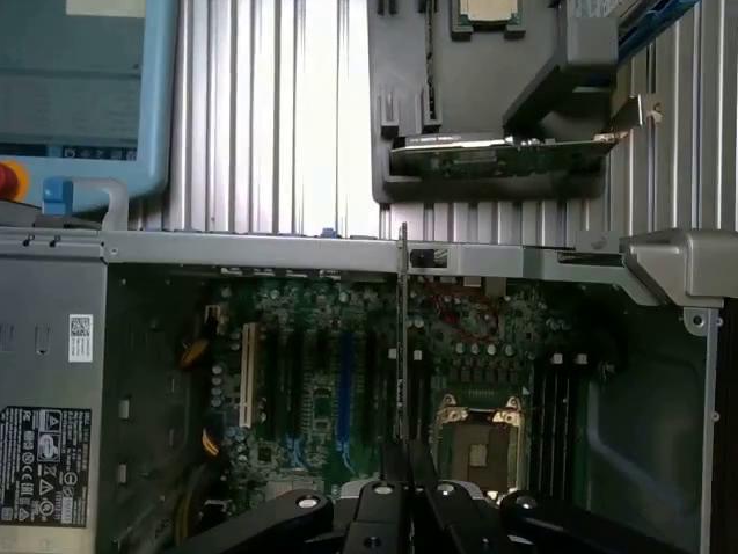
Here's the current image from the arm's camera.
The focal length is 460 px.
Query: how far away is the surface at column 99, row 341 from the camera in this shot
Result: 24.4 cm
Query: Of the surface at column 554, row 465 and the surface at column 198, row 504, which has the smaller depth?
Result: the surface at column 198, row 504
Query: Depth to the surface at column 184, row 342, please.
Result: 34.6 cm
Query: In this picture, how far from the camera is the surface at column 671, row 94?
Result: 41.2 cm
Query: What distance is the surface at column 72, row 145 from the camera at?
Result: 37.9 cm
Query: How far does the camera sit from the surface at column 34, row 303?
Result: 24.3 cm
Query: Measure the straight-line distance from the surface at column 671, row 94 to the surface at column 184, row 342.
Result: 47.3 cm
